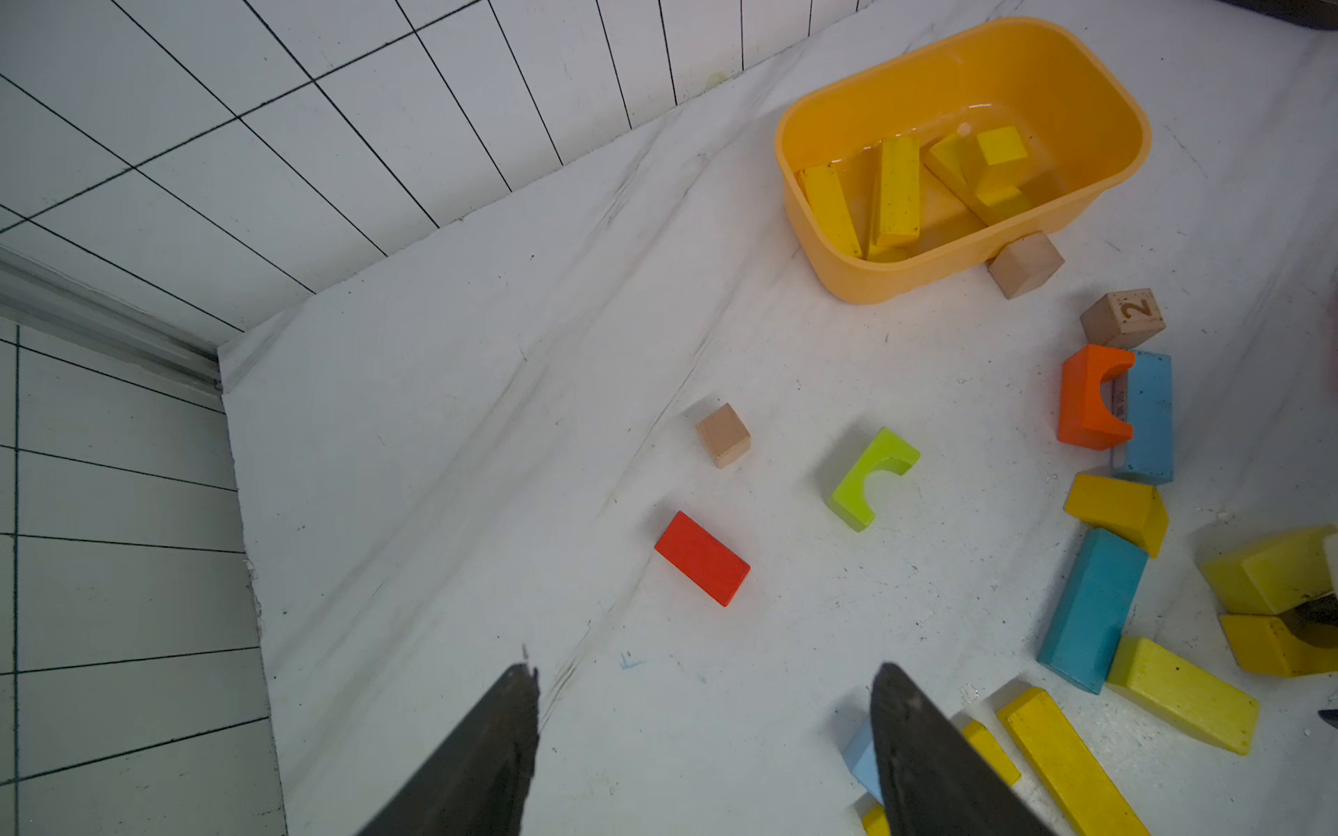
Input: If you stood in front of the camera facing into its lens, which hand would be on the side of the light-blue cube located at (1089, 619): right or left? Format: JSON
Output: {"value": "left"}
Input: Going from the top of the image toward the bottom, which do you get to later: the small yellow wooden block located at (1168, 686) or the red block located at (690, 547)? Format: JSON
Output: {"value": "the small yellow wooden block"}
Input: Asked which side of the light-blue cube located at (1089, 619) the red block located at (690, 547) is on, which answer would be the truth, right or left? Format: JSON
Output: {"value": "left"}
